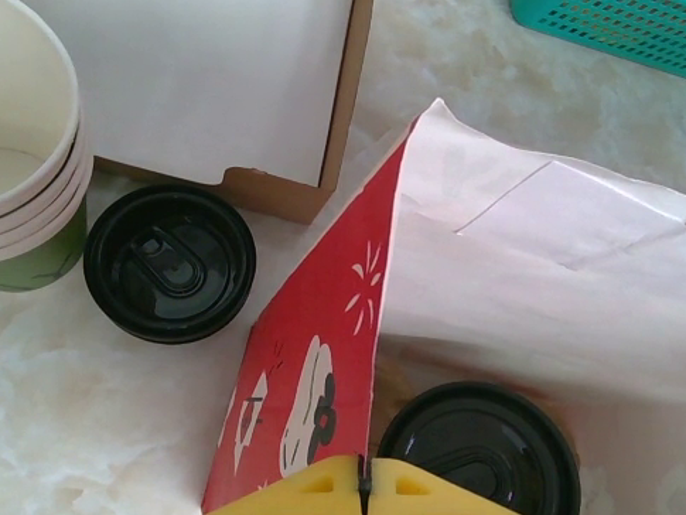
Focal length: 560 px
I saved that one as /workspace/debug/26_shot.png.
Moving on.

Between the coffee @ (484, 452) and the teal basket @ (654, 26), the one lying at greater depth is the teal basket.
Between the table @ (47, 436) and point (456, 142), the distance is 283 mm.
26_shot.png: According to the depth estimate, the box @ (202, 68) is 371 mm from the camera.
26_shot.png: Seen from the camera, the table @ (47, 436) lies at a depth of 294 mm.
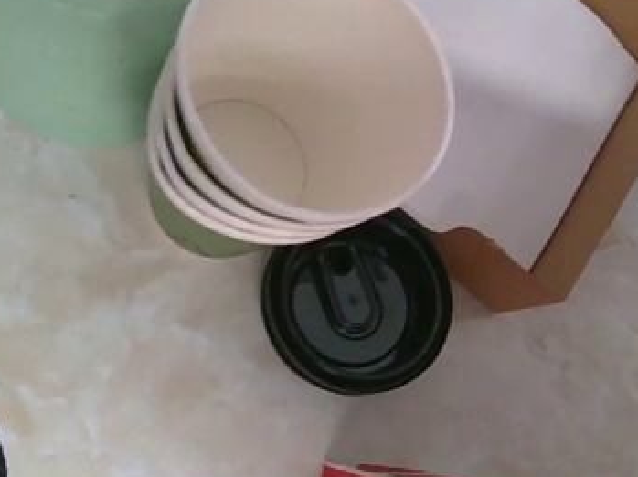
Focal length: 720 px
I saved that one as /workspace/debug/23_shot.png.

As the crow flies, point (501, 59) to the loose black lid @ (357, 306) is 179 mm.
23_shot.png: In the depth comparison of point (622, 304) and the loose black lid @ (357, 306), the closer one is the loose black lid @ (357, 306).
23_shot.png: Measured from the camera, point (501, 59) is 418 mm away.
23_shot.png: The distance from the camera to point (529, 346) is 403 mm.
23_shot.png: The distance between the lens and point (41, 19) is 226 mm.
